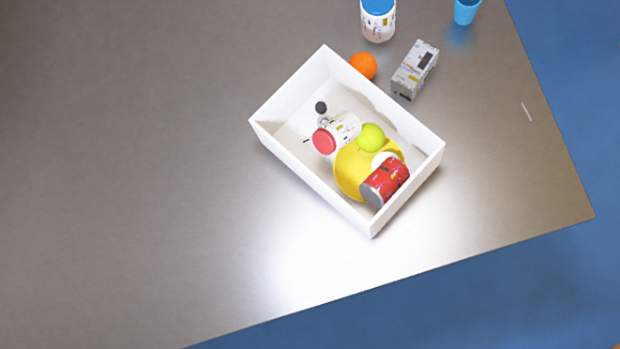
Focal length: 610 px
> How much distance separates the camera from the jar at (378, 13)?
1.51 meters
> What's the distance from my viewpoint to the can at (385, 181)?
1.41 meters
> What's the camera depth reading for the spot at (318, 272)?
1.50 meters
